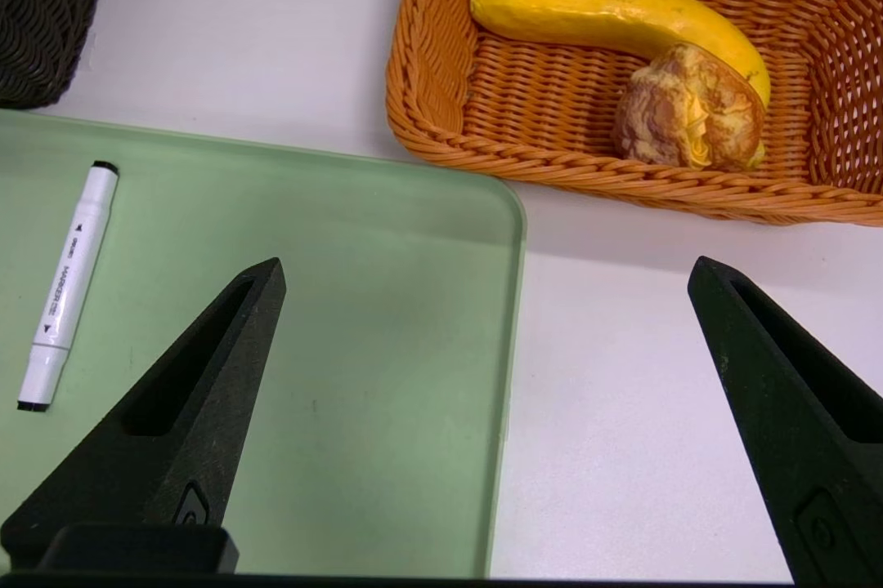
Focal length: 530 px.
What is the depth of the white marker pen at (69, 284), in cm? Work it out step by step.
Actual size ≈ 15.1 cm
Endpoints: (30, 409), (109, 163)
Apparent size = √((109 - 30)² + (409 - 163)²) = 258 px
Distance from the camera = focal length × actual size / apparent size = 530 × 15.1 / 258 = 31.0 cm
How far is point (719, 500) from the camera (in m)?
0.299
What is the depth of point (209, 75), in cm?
36.4
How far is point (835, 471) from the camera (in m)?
0.069
